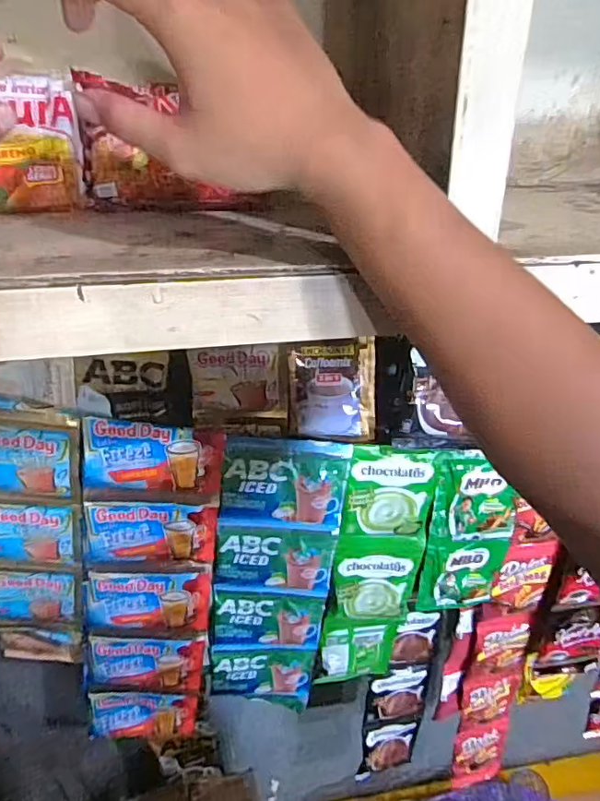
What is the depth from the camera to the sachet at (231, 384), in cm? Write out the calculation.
Opposite edges: (192, 389), (287, 389)
Real size across the line of sight ≈ 8.5 cm
Size in pixels = 287 - 192 = 95 px
Focal length ≈ 550 px
Depth = focal length × real size / size in pixels = 550 × 8.5 / 95 = 49.2 cm
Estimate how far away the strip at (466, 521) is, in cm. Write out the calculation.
Opposite edges: (478, 451), (455, 609)
Real size across the line of sight ≈ 16.6 cm
Size in pixels = √((478 - 455)² + (609 - 451)²) = 160 px
Depth = focal length × real size / size in pixels = 550 × 16.6 / 160 = 57.1 cm
